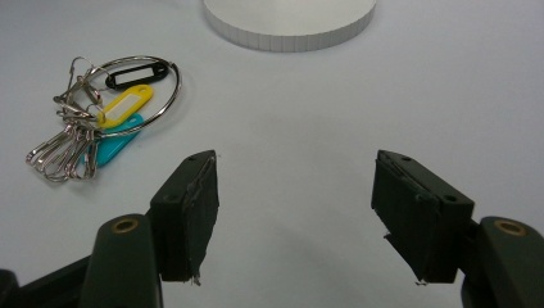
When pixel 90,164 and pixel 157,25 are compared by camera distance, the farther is pixel 157,25.
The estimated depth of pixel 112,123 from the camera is 188 mm.
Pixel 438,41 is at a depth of 241 mm.
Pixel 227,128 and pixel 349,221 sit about 99 mm from each other.
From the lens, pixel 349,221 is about 154 mm away.
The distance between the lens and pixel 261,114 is 199 mm.
